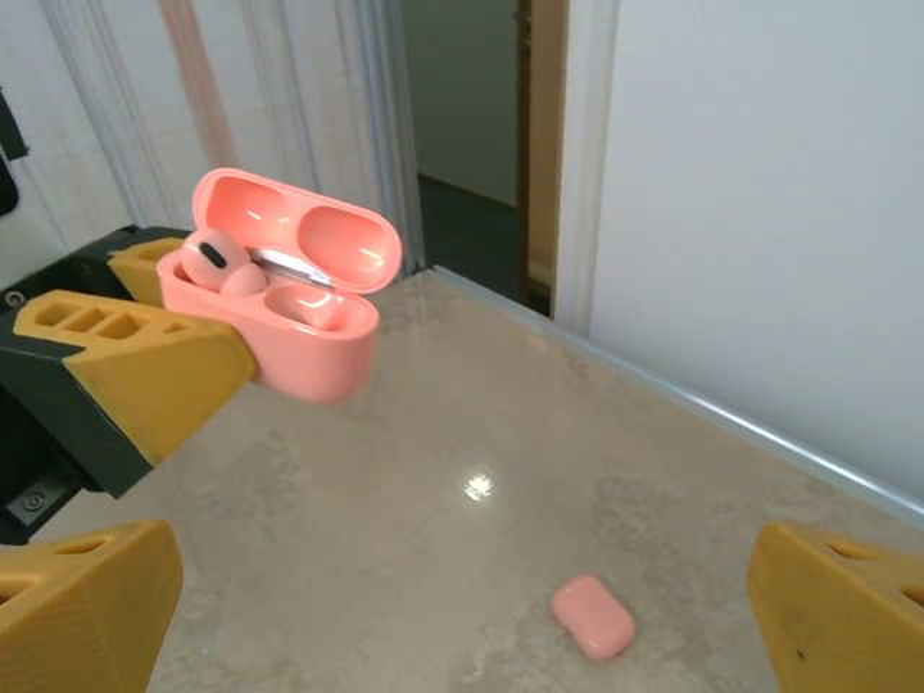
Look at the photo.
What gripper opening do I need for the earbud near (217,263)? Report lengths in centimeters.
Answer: 1.4cm.
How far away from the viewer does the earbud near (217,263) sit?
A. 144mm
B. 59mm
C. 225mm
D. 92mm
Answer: A.
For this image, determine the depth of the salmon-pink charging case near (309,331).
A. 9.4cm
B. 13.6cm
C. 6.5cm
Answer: B.
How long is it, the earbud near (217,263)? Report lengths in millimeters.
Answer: 21mm.
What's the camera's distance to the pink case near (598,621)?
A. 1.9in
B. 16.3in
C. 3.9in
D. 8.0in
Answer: B.
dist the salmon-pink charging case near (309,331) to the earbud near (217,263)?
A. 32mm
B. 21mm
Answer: A.
